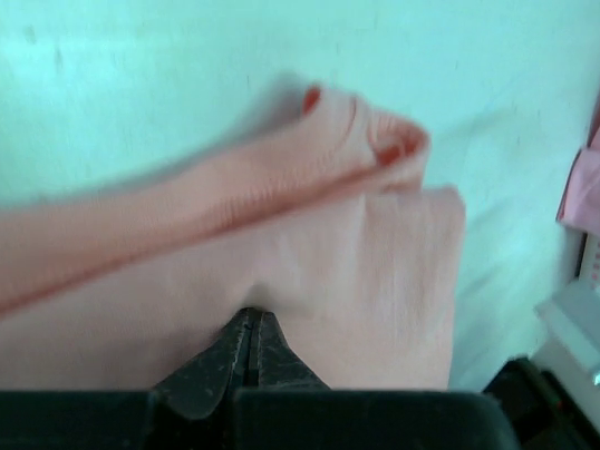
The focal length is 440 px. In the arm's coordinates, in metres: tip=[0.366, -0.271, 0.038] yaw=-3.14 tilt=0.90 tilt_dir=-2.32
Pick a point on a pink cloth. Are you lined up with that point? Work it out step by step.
Pink cloth: at (369, 280)
Where the gripper would land if it went straight down: (224, 306)
Offset right in the picture ~ 0.045 m
Offset up in the picture ~ 0.009 m
Picture right, in the arm's axes = (cos(yaw), sin(yaw)) = (cos(-3.14), sin(-3.14)) = (-1.000, -0.002)
Picture up, in the arm's axes = (-sin(yaw), cos(yaw)) = (0.002, -1.000)
Move = offset right * picture right + offset up * picture up = 0.045 * (-1.000, -0.002) + 0.009 * (0.002, -1.000) = (-0.045, -0.009) m
New position = tip + move = (0.366, -0.271) + (-0.045, -0.009) = (0.321, -0.280) m
Distance to move = sqrt((-0.045)**2 + (-0.009)**2) = 0.046 m
Lined up (within 0.02 m)? 0.046 >= 0.02, so no
